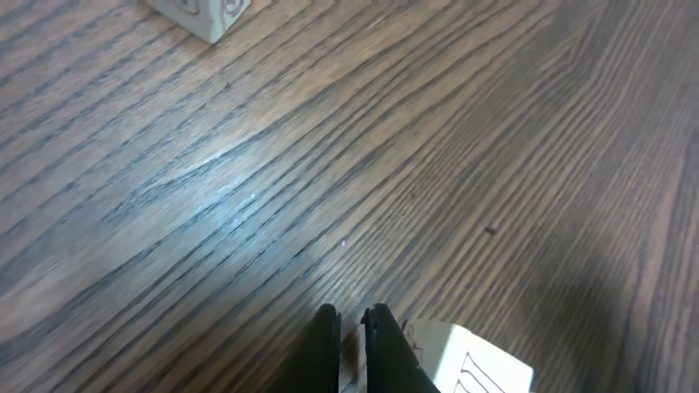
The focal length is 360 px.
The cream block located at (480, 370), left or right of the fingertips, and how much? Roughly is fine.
0.04 m right

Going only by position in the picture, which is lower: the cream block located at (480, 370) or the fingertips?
the cream block located at (480, 370)

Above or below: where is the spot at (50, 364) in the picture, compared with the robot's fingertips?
below

